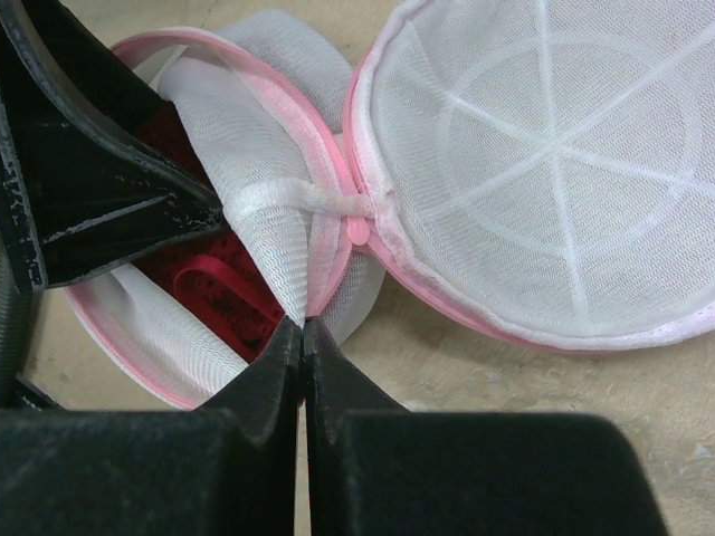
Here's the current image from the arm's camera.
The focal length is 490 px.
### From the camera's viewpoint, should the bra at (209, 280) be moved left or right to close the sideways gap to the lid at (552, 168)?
right

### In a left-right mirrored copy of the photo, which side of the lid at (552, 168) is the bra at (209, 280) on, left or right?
right

